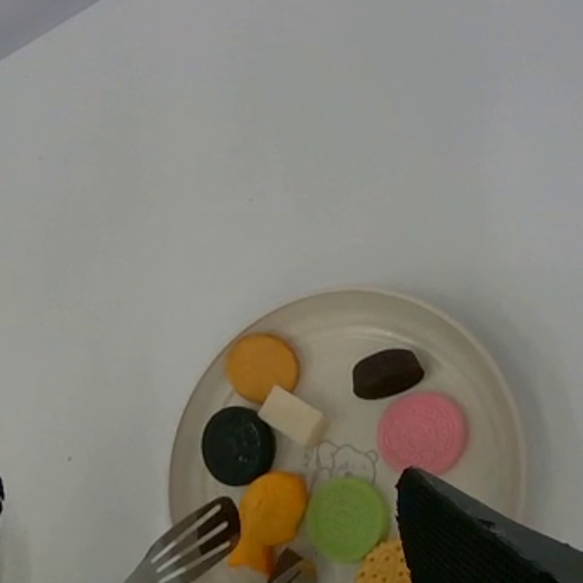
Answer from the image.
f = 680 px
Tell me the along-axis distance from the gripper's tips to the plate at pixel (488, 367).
13.2 cm ahead.
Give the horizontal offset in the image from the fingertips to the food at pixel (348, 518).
Looks like 7.5 cm to the right.
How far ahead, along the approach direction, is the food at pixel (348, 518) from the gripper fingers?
Estimated 9.0 cm.
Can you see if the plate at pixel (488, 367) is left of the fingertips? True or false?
false
